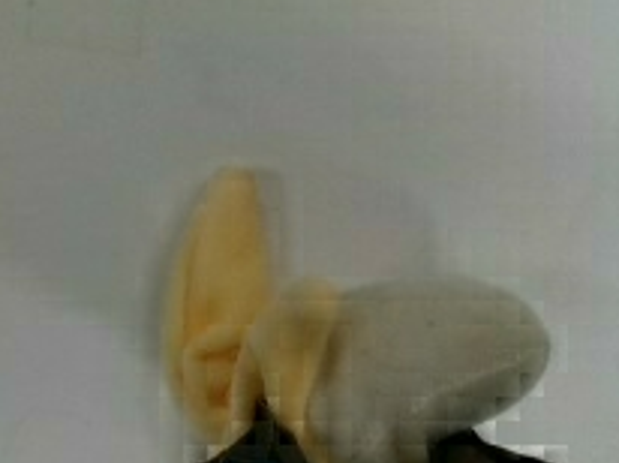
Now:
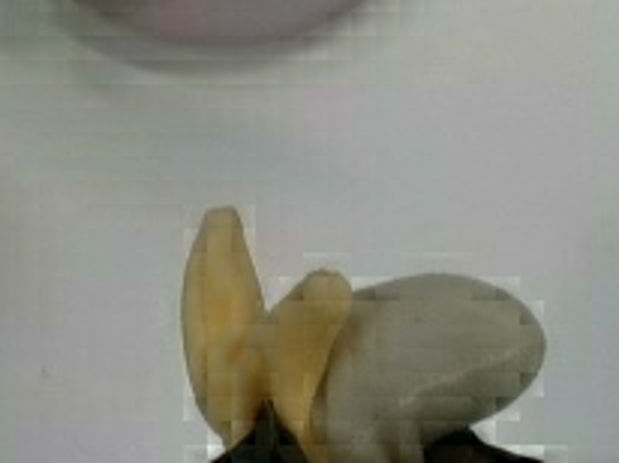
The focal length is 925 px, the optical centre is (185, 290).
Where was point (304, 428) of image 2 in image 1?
moved
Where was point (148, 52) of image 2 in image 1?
out of view
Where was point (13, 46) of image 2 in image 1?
out of view
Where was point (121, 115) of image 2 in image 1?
out of view
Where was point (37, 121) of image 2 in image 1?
out of view
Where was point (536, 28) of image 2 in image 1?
out of view
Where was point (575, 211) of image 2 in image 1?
out of view
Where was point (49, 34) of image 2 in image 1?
out of view
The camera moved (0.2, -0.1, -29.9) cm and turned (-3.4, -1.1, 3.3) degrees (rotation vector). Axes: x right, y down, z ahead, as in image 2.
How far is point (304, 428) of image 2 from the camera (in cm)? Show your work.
Match in image 1: it moved, so can't triangulate
Depth ~ 17.2 cm
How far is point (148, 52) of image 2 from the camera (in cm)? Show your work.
Match in image 1: out of view, so can't triangulate
Depth ~ 45.7 cm
